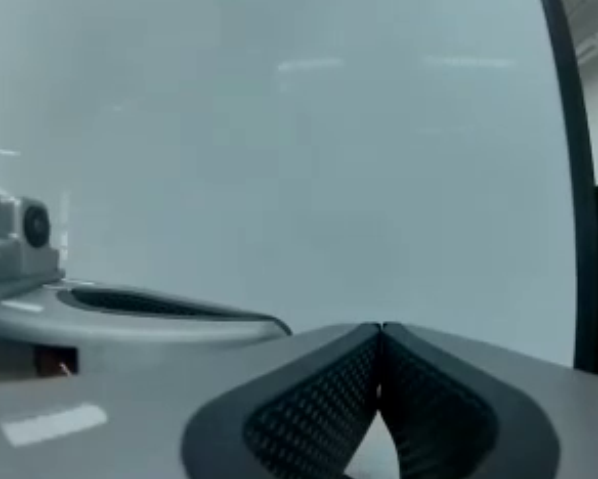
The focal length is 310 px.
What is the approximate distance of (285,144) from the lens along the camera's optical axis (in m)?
0.224

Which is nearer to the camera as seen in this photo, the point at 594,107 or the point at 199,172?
the point at 199,172

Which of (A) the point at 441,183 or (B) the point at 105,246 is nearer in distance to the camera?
(A) the point at 441,183

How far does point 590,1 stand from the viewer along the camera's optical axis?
61.45 inches

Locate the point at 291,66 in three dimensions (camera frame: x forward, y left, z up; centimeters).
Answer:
(21.7, 1.1, 13.1)

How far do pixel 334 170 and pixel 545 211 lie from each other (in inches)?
6.34

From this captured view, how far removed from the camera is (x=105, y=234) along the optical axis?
0.265m

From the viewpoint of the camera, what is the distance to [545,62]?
0.165 metres

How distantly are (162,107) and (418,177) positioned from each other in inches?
8.44

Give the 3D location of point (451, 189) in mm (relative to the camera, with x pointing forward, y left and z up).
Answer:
(198, -106, 33)

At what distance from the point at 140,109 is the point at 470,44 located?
27.9cm

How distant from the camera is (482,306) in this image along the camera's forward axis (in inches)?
7.81

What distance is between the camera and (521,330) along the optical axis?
192mm

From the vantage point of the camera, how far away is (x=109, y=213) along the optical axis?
0.263m

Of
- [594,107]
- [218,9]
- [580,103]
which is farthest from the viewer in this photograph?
[594,107]

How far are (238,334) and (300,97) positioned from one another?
17.3cm

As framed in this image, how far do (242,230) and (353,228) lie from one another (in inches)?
3.23

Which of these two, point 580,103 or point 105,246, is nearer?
point 580,103

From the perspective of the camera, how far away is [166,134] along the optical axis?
0.246 metres

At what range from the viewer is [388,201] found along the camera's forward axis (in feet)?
0.688

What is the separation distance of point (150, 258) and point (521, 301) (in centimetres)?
28.8

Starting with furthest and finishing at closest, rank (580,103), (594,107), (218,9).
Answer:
(594,107) > (218,9) > (580,103)

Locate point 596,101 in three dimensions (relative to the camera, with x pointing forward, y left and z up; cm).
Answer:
(219.0, -326.7, 145.2)
